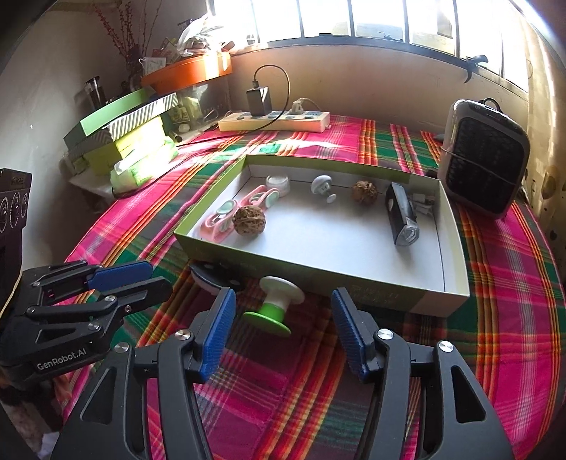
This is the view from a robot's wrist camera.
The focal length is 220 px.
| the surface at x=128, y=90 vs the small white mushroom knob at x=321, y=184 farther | the surface at x=128, y=90 |
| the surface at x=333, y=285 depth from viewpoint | 14.3cm |
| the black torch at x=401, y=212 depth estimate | 17.3cm |
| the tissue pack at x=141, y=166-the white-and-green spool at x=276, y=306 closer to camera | the white-and-green spool |
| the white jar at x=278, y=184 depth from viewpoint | 23.8cm |
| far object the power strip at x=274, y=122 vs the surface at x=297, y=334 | the power strip at x=274, y=122 |
